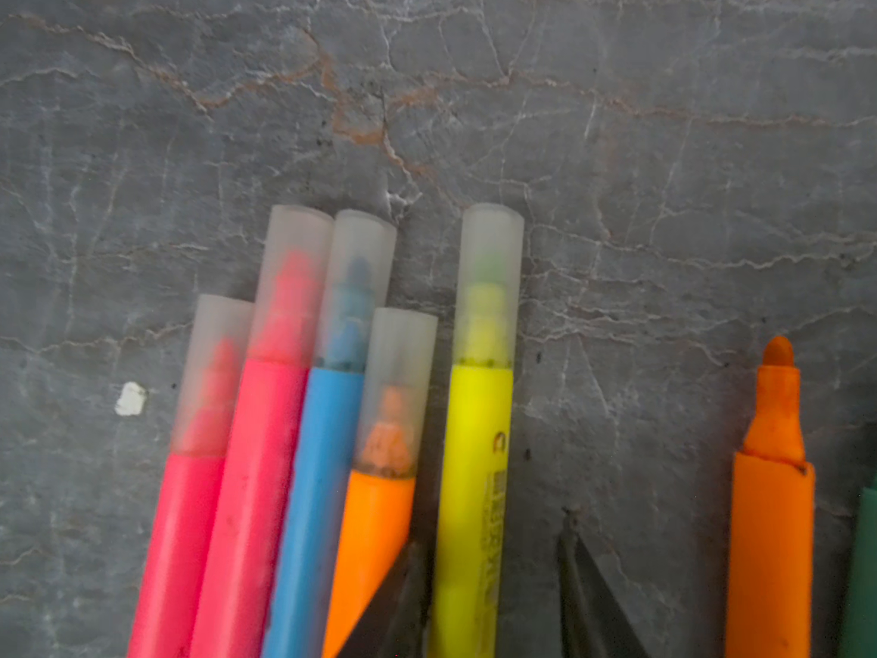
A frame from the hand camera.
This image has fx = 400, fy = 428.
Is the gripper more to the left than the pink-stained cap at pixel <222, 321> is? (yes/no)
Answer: No.
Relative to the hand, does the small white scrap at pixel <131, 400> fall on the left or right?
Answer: To reach the small white scrap at pixel <131, 400>, the hand has to go left.
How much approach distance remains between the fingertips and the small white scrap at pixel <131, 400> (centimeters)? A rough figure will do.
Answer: Ignoring sideways offset, the small white scrap at pixel <131, 400> is ahead of the fingertips along the tool axis by 3 centimeters.
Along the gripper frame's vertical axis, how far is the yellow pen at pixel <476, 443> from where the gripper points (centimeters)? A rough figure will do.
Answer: The up/down move of the end effector in its own frame that lines it up with the yellow pen at pixel <476, 443> is 3 centimeters up.
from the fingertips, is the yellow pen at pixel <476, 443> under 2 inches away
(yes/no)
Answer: Yes.
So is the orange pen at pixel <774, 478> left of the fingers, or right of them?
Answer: With respect to the fingers, the orange pen at pixel <774, 478> is located on the right.
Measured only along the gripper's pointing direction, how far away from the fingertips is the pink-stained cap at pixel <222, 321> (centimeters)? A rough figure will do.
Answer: The gripper's remaining advance to be level with the pink-stained cap at pixel <222, 321> is 3 centimeters.
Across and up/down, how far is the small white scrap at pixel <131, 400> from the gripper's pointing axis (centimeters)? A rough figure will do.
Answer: The sideways and vertical offset from the gripper's axis to the small white scrap at pixel <131, 400> is 10 centimeters left and 2 centimeters up.
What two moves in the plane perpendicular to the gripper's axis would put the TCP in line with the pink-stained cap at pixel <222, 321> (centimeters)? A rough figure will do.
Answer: To line the gripper up with the pink-stained cap at pixel <222, 321> in its own frame, it should move 6 centimeters left and 5 centimeters up.
